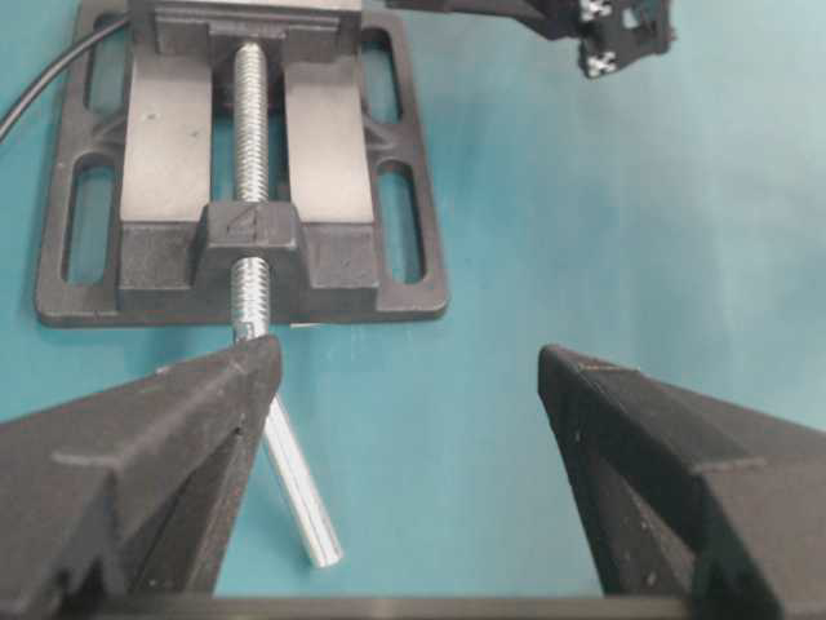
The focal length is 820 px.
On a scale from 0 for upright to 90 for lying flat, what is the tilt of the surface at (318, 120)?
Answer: 89°
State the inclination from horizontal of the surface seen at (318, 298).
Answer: 85°
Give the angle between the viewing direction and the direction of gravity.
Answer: 33°
